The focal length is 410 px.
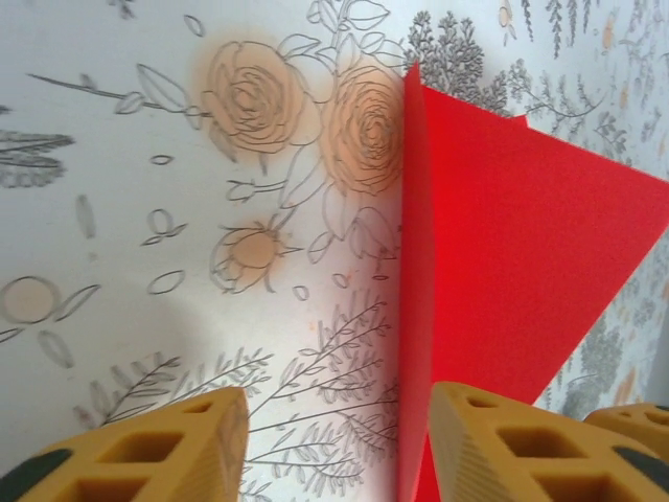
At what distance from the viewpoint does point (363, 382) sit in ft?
0.485

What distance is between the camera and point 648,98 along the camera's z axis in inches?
12.69

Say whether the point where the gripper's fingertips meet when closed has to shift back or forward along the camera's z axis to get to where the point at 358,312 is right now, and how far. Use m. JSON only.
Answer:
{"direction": "forward", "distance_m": 0.046}

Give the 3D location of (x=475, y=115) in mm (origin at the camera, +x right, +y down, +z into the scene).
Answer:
(50, -46, 140)

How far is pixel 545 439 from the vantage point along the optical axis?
70 mm

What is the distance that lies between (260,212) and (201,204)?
0.017 m

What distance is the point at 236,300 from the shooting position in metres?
0.108

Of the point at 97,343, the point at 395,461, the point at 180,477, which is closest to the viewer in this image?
the point at 180,477

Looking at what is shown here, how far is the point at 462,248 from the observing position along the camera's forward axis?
5.80 inches

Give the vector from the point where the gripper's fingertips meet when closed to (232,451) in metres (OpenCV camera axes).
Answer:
(-0.022, 0.005, -0.011)

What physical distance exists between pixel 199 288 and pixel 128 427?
0.036 m

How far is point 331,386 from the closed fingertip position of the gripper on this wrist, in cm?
4.5

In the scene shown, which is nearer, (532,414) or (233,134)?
(532,414)

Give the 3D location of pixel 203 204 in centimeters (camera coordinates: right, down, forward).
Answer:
(-3.0, -1.1, 9.7)

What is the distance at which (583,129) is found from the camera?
0.804 ft

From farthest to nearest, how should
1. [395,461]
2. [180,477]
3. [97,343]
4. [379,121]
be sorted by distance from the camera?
1. [395,461]
2. [379,121]
3. [97,343]
4. [180,477]

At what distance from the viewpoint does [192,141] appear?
0.305 ft

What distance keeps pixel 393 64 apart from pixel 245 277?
8.2cm

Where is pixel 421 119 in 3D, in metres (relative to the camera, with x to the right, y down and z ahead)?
(0.029, -0.041, 0.129)

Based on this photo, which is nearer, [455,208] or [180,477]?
[180,477]

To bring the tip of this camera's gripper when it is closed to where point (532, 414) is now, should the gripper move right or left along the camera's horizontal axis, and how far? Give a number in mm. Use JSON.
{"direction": "right", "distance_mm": 34}

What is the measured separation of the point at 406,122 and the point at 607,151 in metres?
0.221

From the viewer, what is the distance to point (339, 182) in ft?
0.407

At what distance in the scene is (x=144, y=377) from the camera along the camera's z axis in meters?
0.095

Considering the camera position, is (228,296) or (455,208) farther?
(455,208)

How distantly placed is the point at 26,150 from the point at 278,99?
5.6cm
